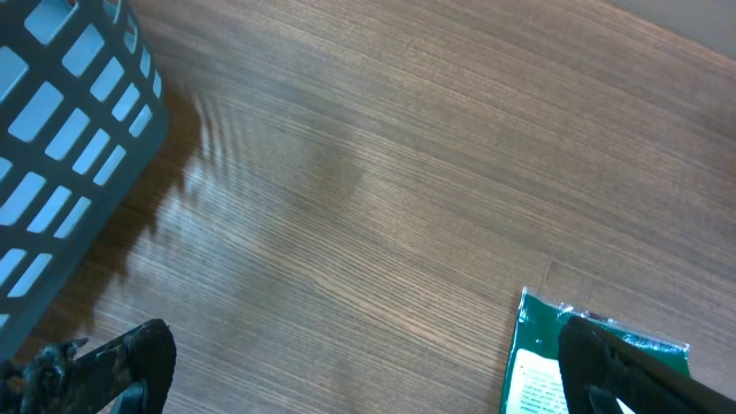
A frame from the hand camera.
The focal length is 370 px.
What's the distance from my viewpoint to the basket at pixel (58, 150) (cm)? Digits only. 18.1
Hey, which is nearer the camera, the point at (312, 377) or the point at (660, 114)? point at (312, 377)
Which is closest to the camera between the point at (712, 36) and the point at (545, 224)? point at (545, 224)
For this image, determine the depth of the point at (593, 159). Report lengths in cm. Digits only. 32.6
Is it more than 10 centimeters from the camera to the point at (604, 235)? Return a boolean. true
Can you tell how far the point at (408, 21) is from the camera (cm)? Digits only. 34.9
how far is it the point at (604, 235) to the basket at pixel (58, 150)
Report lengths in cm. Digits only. 37.3
